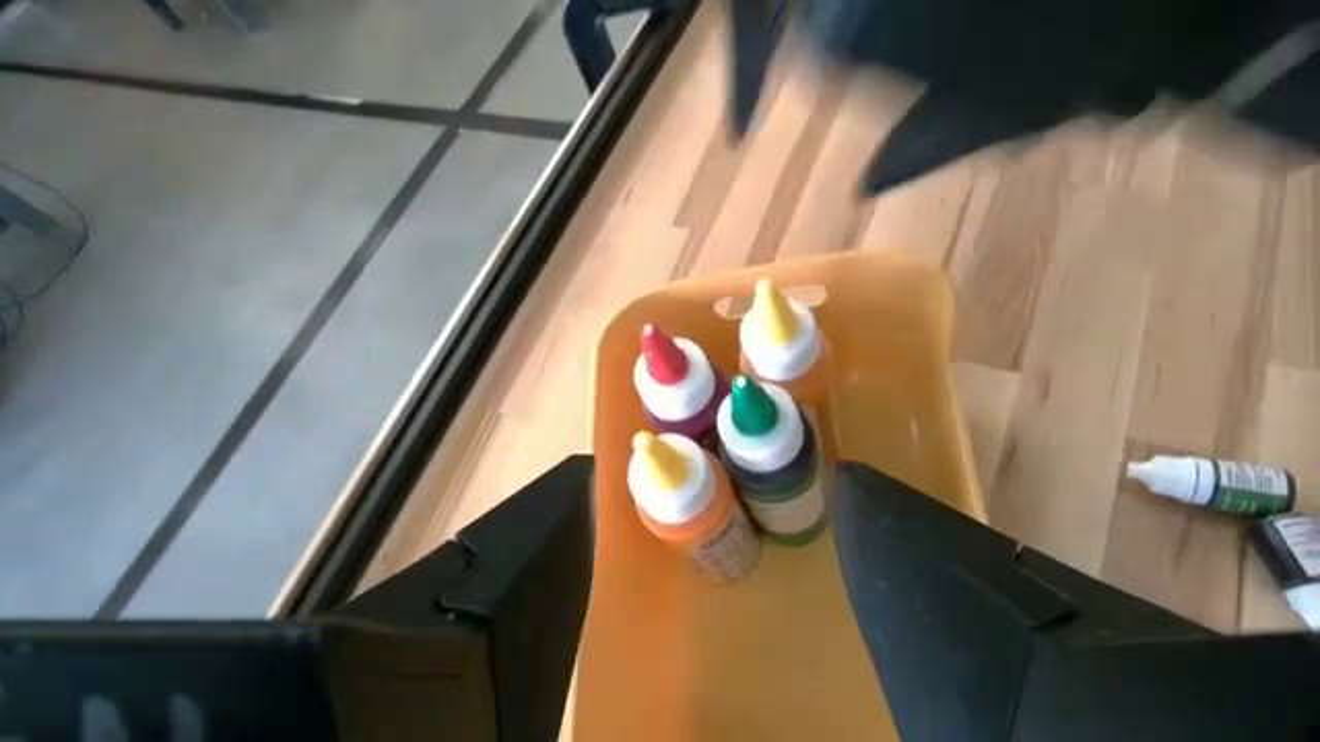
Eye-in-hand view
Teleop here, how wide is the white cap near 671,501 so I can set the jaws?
Approximately 29 millimeters.

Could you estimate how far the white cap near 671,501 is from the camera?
Approximately 222 millimeters.

